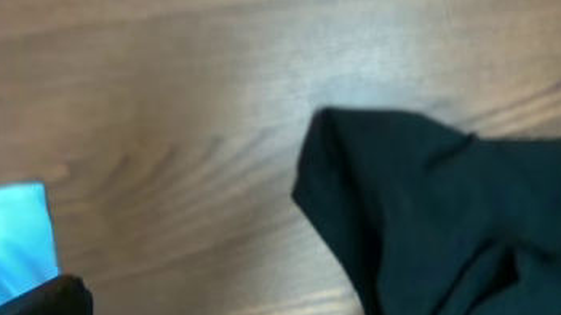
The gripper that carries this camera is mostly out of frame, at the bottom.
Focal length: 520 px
**In the approach direction, what's the distance between the fingertips and the black cloth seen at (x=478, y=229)? Answer in cm.**
23.1

**I need to center on the black cloth. Shift left or right?**
right

